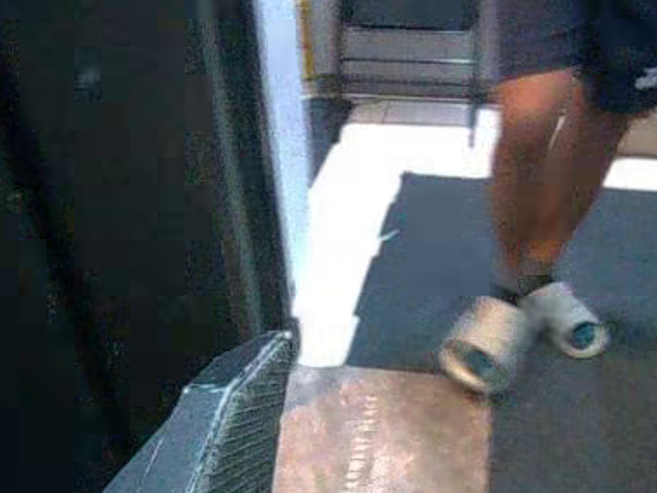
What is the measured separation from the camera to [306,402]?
1.141 m

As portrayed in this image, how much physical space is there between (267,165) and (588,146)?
51.8 cm

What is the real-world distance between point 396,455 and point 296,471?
0.149 m

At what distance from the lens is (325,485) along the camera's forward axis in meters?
1.009

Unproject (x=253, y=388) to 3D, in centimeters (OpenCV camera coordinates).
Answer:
(-1.0, 1.9, 9.4)

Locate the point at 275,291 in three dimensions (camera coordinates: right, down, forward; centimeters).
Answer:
(-8.2, 7.3, 113.7)

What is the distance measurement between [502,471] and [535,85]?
1.823 ft

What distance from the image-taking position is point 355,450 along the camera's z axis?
1.053 m

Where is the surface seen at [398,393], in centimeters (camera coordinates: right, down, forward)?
(11.5, 24.2, 114.0)

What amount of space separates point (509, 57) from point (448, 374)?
0.520m

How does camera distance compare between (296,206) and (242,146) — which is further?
(296,206)

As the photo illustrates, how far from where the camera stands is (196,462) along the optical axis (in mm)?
78

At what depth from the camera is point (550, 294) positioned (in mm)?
1210

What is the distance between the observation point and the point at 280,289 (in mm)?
1144

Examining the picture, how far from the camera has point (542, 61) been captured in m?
0.943

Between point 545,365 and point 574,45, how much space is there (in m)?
0.531

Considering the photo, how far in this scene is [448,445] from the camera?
1.046 metres

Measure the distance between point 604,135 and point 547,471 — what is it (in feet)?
1.760

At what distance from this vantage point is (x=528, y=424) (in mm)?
1066
